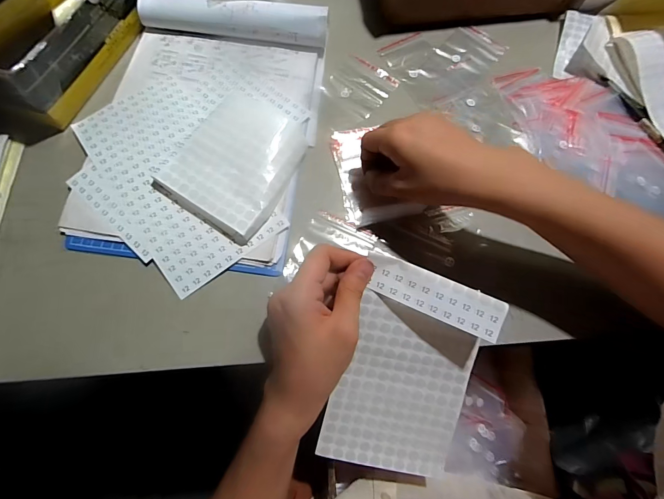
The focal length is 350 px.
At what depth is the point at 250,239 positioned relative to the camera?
0.336m

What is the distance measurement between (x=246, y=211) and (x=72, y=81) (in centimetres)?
23.8

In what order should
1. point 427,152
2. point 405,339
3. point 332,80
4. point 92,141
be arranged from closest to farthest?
point 427,152
point 405,339
point 92,141
point 332,80

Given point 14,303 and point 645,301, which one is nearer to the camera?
point 645,301

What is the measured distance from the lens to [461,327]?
0.293 meters

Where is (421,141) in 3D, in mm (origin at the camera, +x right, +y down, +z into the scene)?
(73, -89, 285)

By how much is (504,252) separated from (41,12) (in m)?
0.505

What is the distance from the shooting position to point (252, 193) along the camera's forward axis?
0.335m

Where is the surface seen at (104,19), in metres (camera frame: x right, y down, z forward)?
(-0.244, -0.246, 0.361)

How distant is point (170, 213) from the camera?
340mm

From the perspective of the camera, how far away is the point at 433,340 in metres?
0.324

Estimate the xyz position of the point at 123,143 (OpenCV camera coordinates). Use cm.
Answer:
(-22.0, -11.3, 36.0)

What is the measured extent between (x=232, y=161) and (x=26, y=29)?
0.225 metres

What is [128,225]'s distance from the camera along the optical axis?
333 mm

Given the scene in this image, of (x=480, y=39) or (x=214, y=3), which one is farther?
(x=480, y=39)

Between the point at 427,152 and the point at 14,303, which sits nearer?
the point at 427,152

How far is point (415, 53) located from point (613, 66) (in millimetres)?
239

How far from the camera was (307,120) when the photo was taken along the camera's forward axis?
38.6 centimetres

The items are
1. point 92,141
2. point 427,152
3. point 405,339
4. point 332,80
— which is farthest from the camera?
point 332,80

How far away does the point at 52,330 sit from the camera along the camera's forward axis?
1.132ft

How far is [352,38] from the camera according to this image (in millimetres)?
434

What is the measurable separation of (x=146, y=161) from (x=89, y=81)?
0.404 feet

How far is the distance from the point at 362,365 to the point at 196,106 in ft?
1.061
